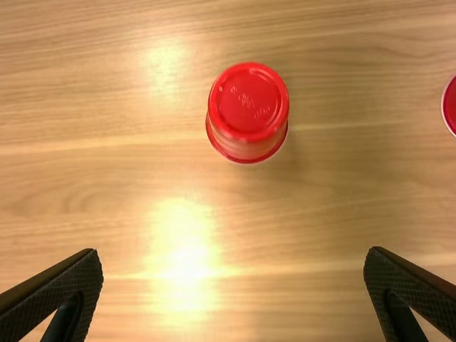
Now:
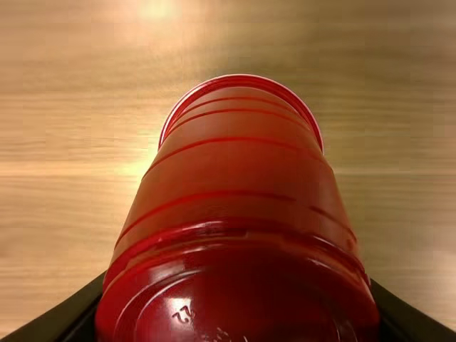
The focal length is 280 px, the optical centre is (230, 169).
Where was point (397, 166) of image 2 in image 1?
[361, 120]
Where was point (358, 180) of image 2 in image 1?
[336, 132]
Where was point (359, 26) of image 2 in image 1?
[319, 36]
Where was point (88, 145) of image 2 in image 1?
[153, 120]
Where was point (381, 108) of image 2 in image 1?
[342, 83]
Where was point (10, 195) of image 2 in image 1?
[95, 160]
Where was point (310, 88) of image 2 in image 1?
[294, 74]
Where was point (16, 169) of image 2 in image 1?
[102, 141]
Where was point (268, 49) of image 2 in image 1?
[266, 53]
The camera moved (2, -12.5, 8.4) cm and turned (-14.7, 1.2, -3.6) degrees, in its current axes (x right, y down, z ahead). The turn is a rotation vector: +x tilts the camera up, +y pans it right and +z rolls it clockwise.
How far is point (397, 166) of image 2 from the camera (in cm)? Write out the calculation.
Match in image 1: (361, 120)
Lens distortion: small
Without the rotation = (361, 120) rotated by (14.7, -1.2, 3.6) degrees = (369, 51)
Parallax in y = 51 − 166 = -115 px
Pixels from centre = 51 − 169 = -118 px
Depth = (focal length × move down − pixels from centre × move ahead) / parallax = (280 × (-12.5) − (-118) × 8.4) / (-115) = (-3500 − (-991.2)) / (-115) = -2508.8 / (-115) = 21.8 cm
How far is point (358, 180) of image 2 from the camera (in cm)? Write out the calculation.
Match in image 1: (336, 132)
Lens distortion: small
Without the rotation = (336, 132) rotated by (14.7, -1.2, 3.6) degrees = (341, 62)
Parallax in y = 62 − 180 = -118 px
Pixels from centre = 62 − 169 = -107 px
Depth = (focal length × move down − pixels from centre × move ahead) / parallax = (280 × (-12.5) − (-107) × 8.4) / (-118) = (-3500 − (-898.8)) / (-118) = -2601.2 / (-118) = 22.0 cm
